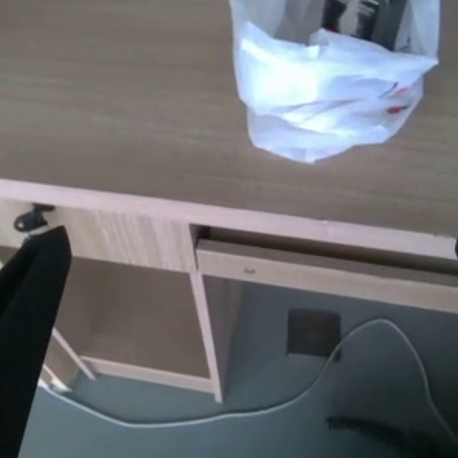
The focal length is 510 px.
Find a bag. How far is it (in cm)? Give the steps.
Location: (329, 88)
Edges: (235, 69), (431, 69)
Span in the image = 431 − 235 = 196 px
Real span ≈ 14.5 cm
Distance = focal length × real span / span in the image = 510 × 14.5 / 196 = 37.7 cm
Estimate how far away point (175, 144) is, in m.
0.42
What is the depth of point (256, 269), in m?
0.48
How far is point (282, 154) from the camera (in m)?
0.41
